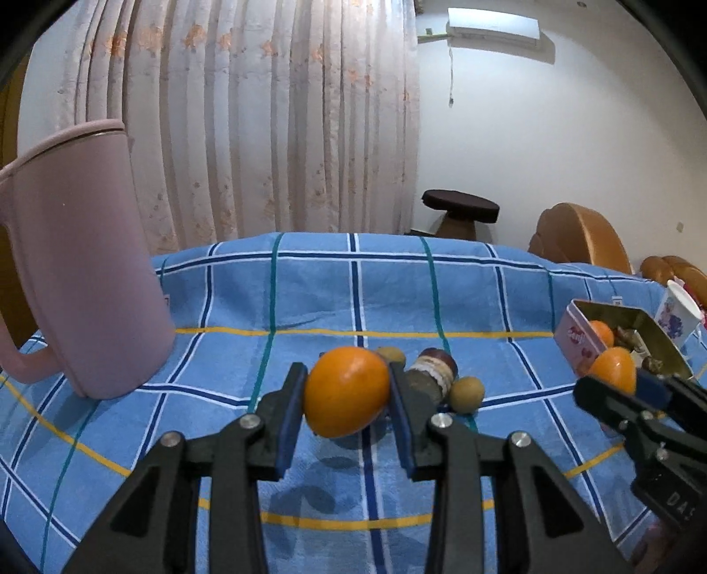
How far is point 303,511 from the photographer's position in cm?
11.3

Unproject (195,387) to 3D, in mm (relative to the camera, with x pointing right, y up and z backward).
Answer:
(-116, -66, -179)

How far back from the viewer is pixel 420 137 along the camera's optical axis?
2.051 m

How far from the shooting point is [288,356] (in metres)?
0.215

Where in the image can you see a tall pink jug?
(84, 265)

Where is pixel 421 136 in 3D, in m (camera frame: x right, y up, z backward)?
(0.689, 1.493, -2.041)

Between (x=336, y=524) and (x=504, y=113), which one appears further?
(x=504, y=113)

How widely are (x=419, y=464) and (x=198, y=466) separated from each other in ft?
0.212

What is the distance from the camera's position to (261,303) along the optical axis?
0.250 meters

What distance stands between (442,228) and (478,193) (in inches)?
24.43

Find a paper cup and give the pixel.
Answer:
(678, 309)

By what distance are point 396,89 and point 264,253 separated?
202.0 cm

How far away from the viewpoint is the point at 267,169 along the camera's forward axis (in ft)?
3.145

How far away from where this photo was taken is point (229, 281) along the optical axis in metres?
0.258

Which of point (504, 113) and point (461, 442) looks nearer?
point (461, 442)

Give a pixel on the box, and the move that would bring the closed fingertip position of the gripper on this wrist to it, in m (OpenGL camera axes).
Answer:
(575,336), offset (0.236, 0.000, -0.071)

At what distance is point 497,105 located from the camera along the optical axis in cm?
156.5

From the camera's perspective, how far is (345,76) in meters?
1.080

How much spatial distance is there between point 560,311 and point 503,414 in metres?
0.174
